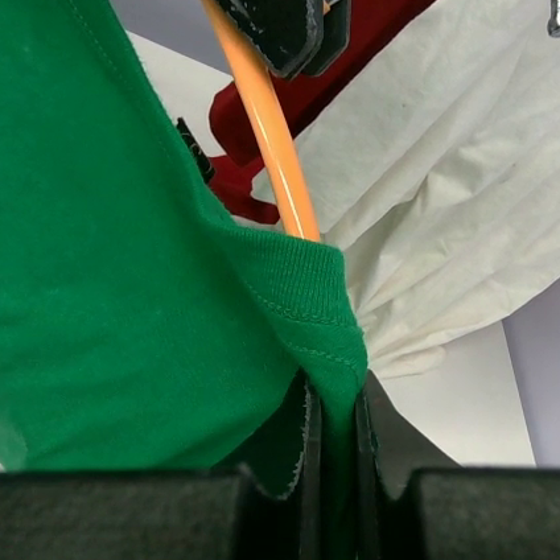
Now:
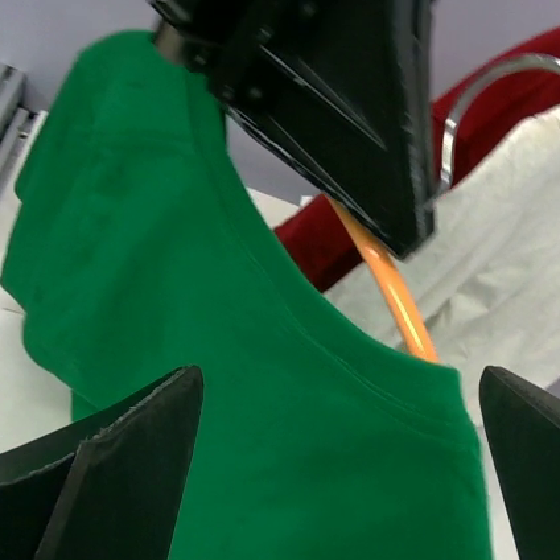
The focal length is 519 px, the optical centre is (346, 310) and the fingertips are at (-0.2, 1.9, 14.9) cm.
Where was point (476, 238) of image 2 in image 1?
[457, 84]
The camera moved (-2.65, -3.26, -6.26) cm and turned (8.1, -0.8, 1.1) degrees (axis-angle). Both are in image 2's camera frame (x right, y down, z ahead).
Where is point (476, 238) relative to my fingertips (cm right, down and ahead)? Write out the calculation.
Same point in image 1: (457, 84)
Lens distortion: small
Without the rotation = (457, 84) rotated by (-8.1, 0.8, -1.1) degrees = (455, 164)
Parallax in y = 164 - 238 = -74 px
Pixels from centre = 164 - 310 = -146 px
Depth = (focal length * move down - pixels from centre * move ahead) / parallax = (519 * (-3.26) - (-146) * (-6.26)) / (-74) = (-1691.94 - 913.96) / (-74) = -2605.9 / (-74) = 35.2 cm
Right of the camera = (x - centre x) * depth / focal length = (476 - 346) * 35.2 / 519 = 8.8 cm
Down from the camera = (y - centre y) * depth / focal length = (238 - 310) * 35.2 / 519 = -4.9 cm
Offset = (right, down, depth) - fingertips = (8.8, -4.9, 35.2) - (-0.2, 1.9, 14.9) = (9.0, -6.8, 20.3) cm
Between the fingers? no
